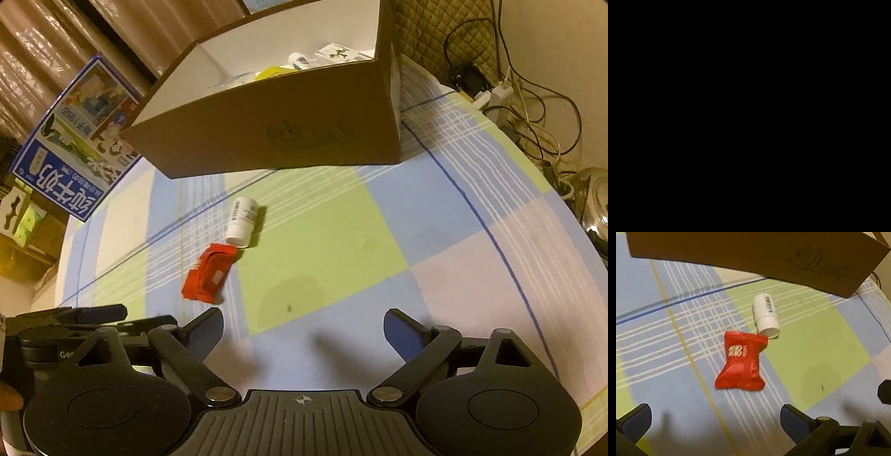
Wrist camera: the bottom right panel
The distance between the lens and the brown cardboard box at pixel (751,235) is 23.8 centimetres.
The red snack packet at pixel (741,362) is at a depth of 21.5 centimetres.
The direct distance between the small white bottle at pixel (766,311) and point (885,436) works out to 18.6 centimetres.
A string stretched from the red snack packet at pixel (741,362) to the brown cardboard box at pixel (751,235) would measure 14.9 centimetres.
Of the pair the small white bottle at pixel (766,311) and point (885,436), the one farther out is the small white bottle at pixel (766,311).
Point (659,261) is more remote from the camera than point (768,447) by 7.0 centimetres.
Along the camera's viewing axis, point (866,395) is 25.8 centimetres out.
